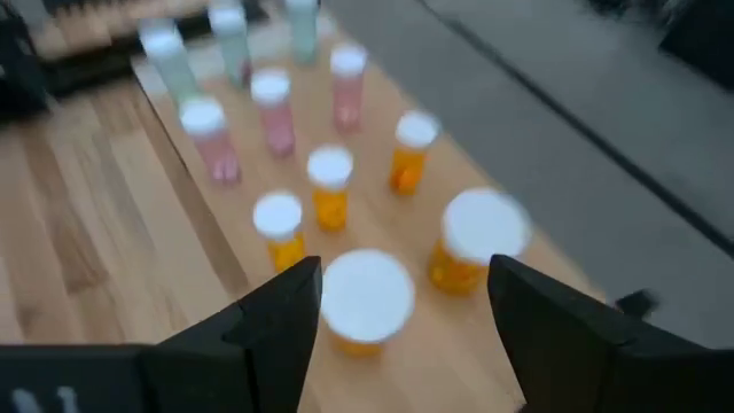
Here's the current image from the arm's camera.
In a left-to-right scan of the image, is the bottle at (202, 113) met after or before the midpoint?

before

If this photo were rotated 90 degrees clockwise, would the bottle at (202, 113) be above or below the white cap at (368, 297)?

above

